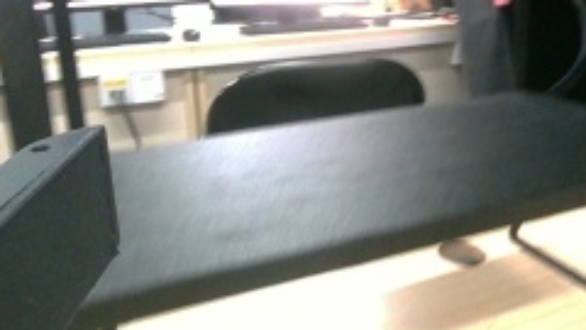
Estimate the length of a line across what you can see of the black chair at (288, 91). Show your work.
True size ~ 41.7 cm
Endpoints: (214, 103), (417, 73)
Apparent size = sqrt((417 - 214)**2 + (103 - 73)**2) = 205 px
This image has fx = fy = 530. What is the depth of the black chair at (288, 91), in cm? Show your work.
Depth = focal length * true size / apparent size = 530 * 41.7 / 205 = 107.8 cm
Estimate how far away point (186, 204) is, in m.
0.284
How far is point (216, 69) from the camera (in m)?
1.573
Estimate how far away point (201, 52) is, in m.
1.541
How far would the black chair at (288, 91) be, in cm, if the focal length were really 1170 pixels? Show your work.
Depth = focal length * true size / apparent size = 1170 * 41.7 / 205 = 238.0 cm
